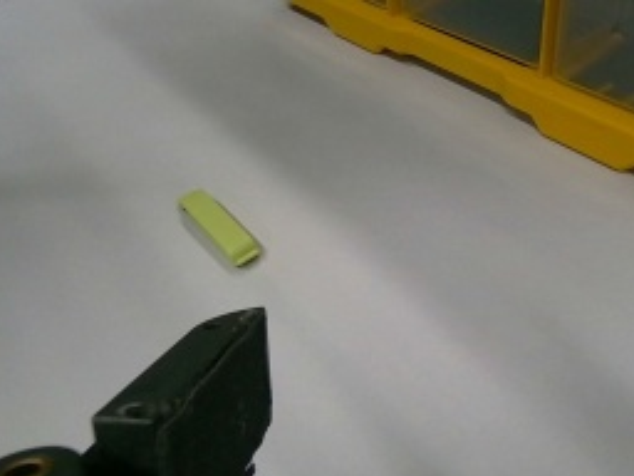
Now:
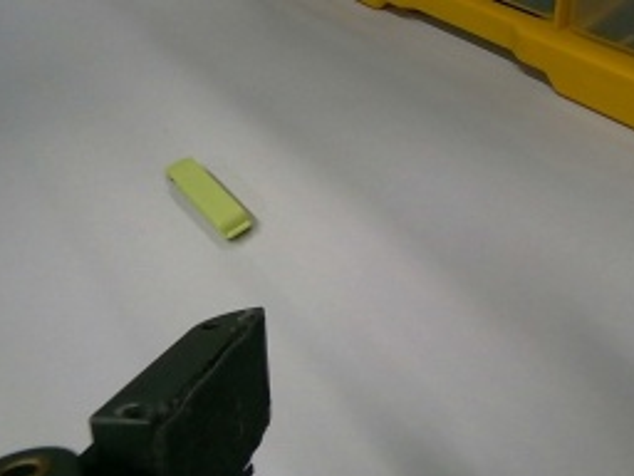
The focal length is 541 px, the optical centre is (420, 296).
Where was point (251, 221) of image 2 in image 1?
[259, 250]
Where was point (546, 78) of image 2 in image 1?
[532, 120]
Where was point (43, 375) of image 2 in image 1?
[61, 390]
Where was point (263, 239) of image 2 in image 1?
[270, 266]
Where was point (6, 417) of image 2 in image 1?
[26, 430]
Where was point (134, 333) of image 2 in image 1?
[149, 352]
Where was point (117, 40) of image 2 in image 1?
[130, 78]
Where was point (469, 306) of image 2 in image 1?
[462, 328]
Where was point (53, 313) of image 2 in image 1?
[70, 333]
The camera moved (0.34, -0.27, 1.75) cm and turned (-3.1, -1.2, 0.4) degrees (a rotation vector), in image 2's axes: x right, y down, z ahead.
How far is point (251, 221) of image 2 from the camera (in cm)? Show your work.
Same point in image 1: (259, 250)
Lens distortion: small
With the camera's turn undone = (259, 250) rotated by (3.1, 1.2, -0.4) degrees = (270, 222)
Parallax in x = 270 - 251 = 19 px
Pixels from centre = 270 - 420 = -150 px
Depth = (focal length * move right - pixels from centre * move ahead) / parallax = (541 * 0.34 - (-150) * 1.75) / 19 = (183.94 - (-262.5)) / 19 = 446.44 / 19 = 23.5 cm
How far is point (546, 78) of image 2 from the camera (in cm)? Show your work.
Same point in image 1: (532, 120)
Lens distortion: small
With the camera's turn undone = (532, 120) rotated by (3.1, 1.2, -0.4) degrees = (545, 85)
Parallax in y = 85 - 78 = 7 px, too small to triangulate
Depth ~ 27.8 cm
